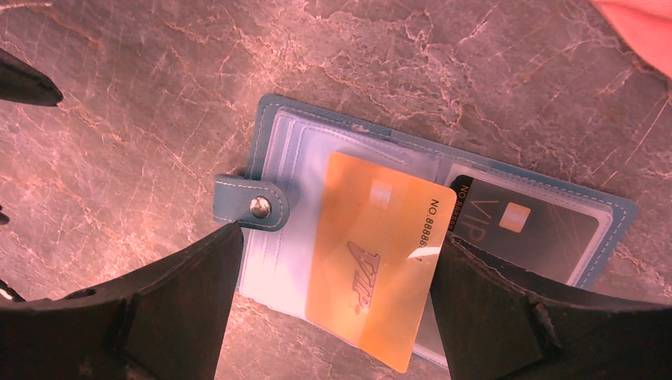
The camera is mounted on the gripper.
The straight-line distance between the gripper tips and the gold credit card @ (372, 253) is 22 mm.
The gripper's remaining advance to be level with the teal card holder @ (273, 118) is 39 mm.
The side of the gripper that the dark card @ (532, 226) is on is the right.
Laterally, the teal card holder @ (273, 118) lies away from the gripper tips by 26 mm to the left.
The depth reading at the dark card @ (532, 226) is 140 mm.
